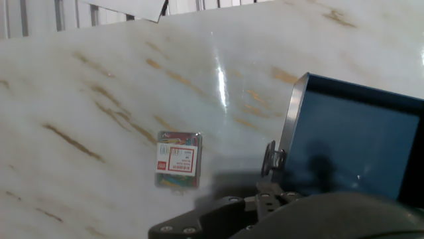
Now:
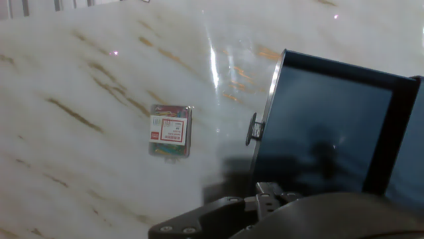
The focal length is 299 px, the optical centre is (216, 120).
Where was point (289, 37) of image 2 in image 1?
[306, 59]
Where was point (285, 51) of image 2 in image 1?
[308, 75]
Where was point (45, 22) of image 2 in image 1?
[45, 43]
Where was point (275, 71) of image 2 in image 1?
[293, 95]
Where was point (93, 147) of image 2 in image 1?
[93, 178]
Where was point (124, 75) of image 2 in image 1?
[129, 99]
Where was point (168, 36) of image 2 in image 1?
[177, 58]
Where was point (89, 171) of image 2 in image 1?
[88, 205]
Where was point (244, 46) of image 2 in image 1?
[258, 68]
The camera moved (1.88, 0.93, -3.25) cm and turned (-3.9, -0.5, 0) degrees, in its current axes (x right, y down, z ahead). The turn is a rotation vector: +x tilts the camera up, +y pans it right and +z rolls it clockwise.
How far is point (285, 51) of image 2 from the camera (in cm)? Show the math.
Same point in image 1: (308, 75)
Lens distortion: small
Corrected for the turn = (308, 75) rotated by (3.9, 0.5, 0) degrees = (312, 54)
Shift in x = 312 − 285 = 27 px
Pixels from centre = 312 − 216 = 96 px
Depth = (focal length × move right − pixels from centre × move ahead) / shift = (299 × 1.88 − 96 × (-3.25)) / 27 = (562.12 − (-312)) / 27 = 874.12 / 27 = 32.4 cm
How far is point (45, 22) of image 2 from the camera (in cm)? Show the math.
Same point in image 1: (45, 43)
Lens distortion: small
Corrected for the turn = (45, 43) rotated by (3.9, 0.5, 0) degrees = (45, 21)
Shift in y = 21 − 22 = -1 px, too small to triangulate
Depth by eye ≈ 41.0 cm
